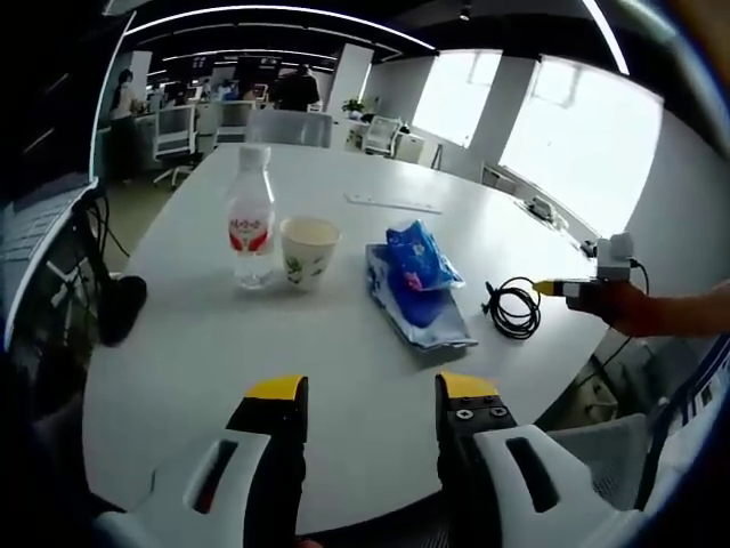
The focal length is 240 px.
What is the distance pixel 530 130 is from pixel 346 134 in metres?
2.502

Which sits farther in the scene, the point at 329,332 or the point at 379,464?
the point at 329,332

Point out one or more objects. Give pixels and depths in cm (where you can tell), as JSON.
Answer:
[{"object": "water bottle", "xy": [250, 223]}, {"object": "coiled black cable", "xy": [514, 308]}, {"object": "white table", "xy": [229, 354], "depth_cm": 20.7}, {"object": "blue packets", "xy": [418, 281], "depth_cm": 34.7}, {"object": "paper cup", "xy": [308, 249], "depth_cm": 26.0}]

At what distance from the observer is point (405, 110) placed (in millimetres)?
4088

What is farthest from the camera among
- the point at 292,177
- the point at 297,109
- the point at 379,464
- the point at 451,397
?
the point at 297,109

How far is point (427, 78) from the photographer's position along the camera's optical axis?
345.3 cm

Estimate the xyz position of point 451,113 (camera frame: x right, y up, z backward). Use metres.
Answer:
(1.294, 2.598, -3.177)

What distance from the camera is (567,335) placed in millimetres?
388

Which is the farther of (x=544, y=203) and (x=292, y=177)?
(x=544, y=203)

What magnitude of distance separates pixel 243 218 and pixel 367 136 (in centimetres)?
338.9

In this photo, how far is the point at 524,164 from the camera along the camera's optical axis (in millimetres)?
2258

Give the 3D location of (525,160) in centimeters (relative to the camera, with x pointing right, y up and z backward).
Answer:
(183.6, 134.1, -223.6)

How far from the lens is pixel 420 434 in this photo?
0.197 meters

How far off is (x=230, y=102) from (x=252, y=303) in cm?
265.5

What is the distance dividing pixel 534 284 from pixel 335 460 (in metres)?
0.383

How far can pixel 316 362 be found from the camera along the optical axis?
0.235 meters

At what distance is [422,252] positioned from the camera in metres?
0.366

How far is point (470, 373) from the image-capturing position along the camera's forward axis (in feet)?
0.883
